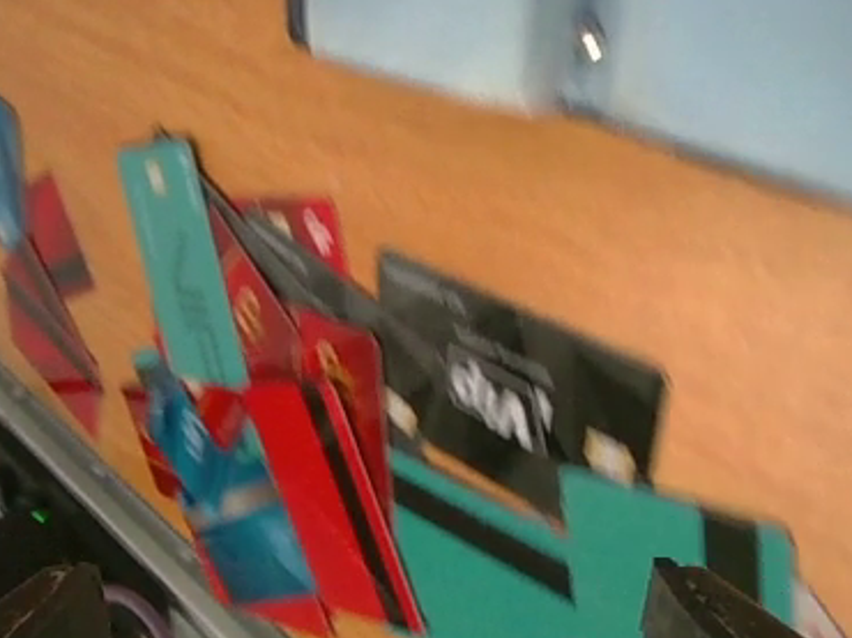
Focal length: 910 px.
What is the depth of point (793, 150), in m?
0.137
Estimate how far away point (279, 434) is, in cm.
29.7
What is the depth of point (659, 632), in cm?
9.4
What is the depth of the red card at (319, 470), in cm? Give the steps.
Real size ≈ 8.5 cm
Endpoints: (284, 381), (379, 621)
Size in pixels = sqrt((379 - 284)^2 + (621 - 381)^2) = 258 px
Depth = focal length * real size / size in pixels = 910 * 8.5 / 258 = 30.0 cm
